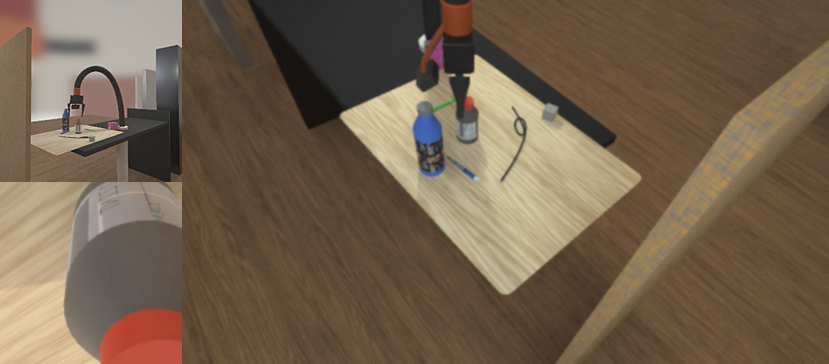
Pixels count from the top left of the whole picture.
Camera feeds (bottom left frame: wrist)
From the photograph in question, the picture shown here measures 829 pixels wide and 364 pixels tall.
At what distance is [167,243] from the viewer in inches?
4.39

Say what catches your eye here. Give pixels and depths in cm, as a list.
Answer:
- bottle [143, 296]: 10.3 cm

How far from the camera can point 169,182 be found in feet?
0.607

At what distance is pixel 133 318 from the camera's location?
0.320 ft

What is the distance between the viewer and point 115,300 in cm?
10.5

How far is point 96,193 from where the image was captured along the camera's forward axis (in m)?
0.163

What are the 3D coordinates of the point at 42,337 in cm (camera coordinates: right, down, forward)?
(-3.0, 4.0, 23.0)

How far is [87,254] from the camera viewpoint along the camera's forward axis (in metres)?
0.118

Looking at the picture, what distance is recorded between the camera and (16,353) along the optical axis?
0.777 ft

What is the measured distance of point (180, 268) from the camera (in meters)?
0.108
